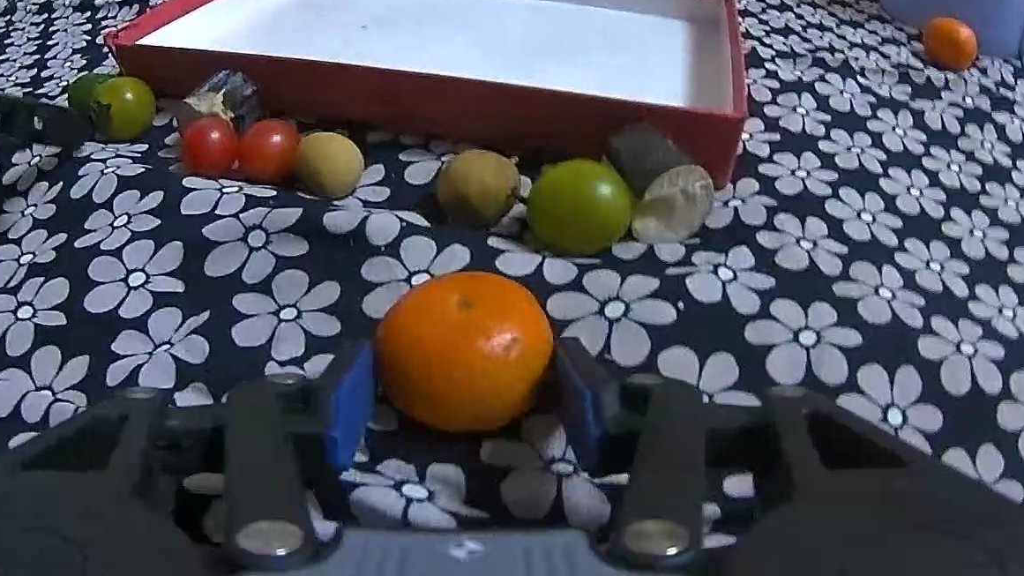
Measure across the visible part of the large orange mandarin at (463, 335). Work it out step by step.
Actual span ≈ 3.4 cm
Endpoints: (463, 271), (463, 432)
Apparent span = 432 - 271 = 161 px
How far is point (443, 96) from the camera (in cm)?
27.1
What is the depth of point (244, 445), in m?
0.074
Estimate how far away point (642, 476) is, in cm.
6.8
